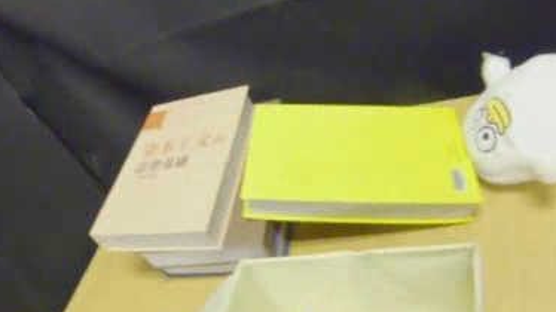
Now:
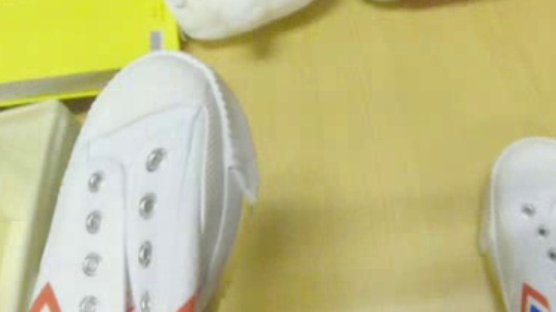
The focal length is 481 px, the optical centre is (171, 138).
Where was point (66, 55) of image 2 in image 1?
[367, 182]
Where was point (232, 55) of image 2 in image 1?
[517, 199]
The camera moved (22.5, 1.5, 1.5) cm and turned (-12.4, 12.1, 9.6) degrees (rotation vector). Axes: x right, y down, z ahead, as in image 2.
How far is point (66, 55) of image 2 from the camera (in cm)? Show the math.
Match in image 1: (367, 182)
Lens distortion: too large to triangulate
Estimated depth: about 48.9 cm
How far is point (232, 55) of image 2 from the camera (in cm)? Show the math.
Match in image 1: (517, 199)
Lens distortion: too large to triangulate
Estimated depth: about 48.8 cm
